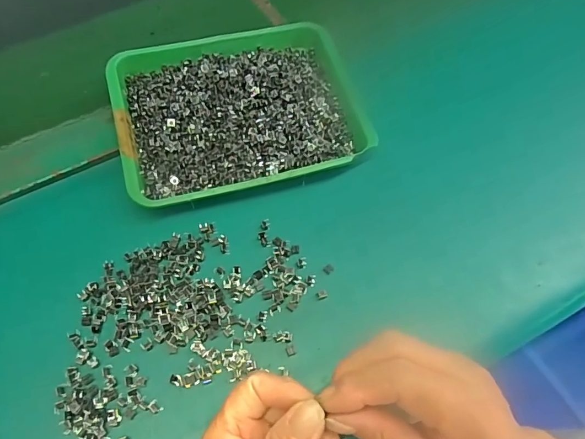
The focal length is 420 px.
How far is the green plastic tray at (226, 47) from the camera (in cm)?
38.0
